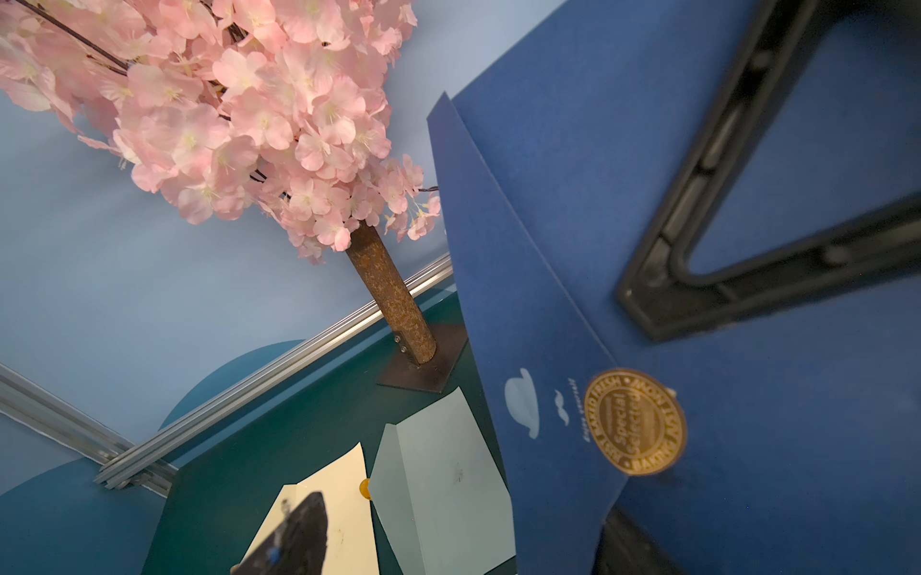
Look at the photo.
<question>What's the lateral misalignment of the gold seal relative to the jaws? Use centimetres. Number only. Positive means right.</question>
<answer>+4.0</answer>
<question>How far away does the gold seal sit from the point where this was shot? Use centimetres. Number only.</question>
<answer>7.1</answer>
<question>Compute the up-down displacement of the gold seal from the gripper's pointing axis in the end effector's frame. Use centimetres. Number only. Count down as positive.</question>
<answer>-3.6</answer>
